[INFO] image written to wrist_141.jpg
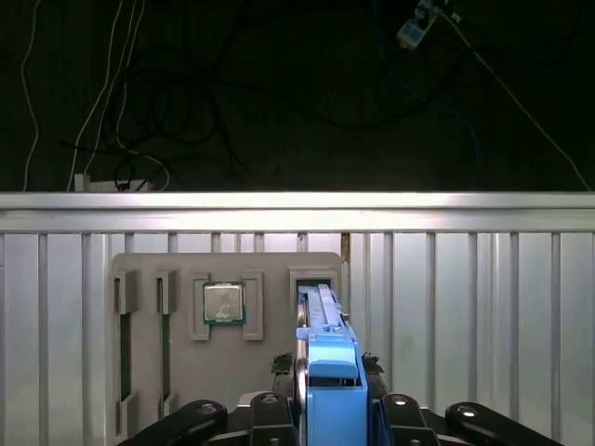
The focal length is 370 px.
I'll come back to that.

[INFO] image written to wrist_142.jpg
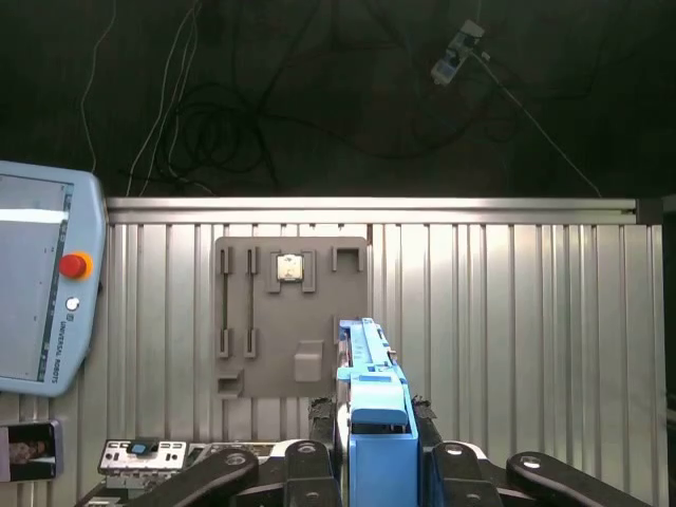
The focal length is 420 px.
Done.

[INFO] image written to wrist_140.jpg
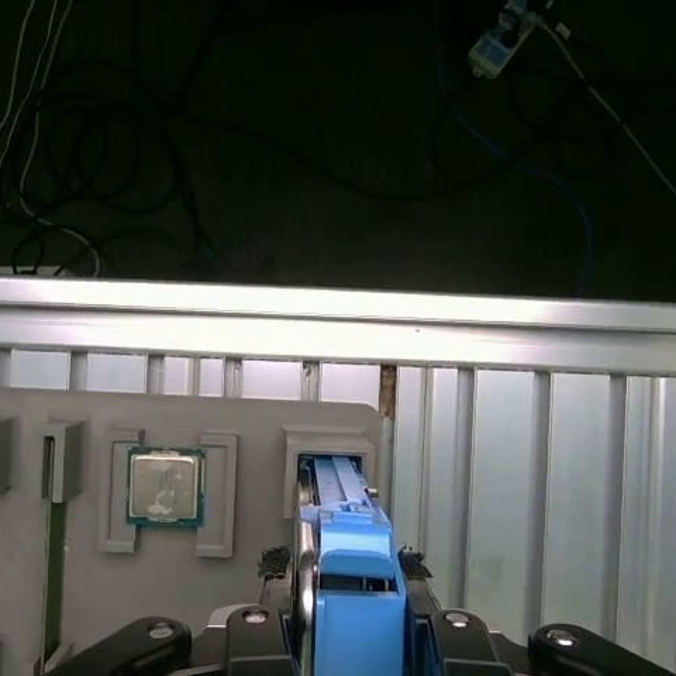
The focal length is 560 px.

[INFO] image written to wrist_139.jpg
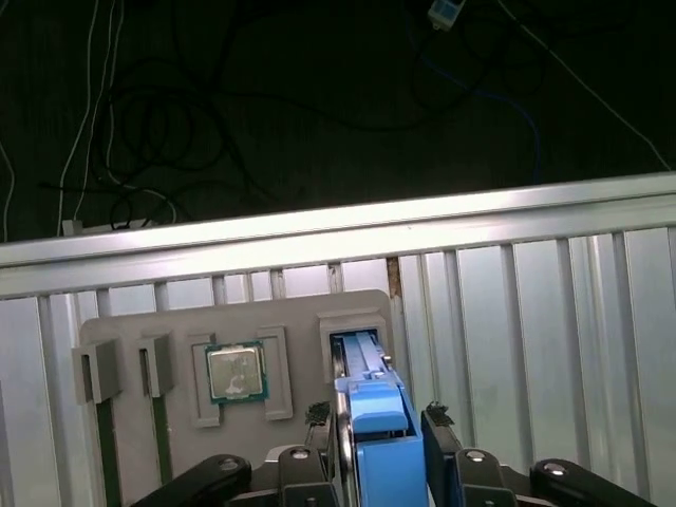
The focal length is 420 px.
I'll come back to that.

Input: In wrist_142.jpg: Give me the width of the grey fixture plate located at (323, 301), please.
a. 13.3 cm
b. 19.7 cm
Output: b
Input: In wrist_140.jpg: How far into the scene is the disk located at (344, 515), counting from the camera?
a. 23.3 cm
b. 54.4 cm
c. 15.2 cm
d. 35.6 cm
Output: c
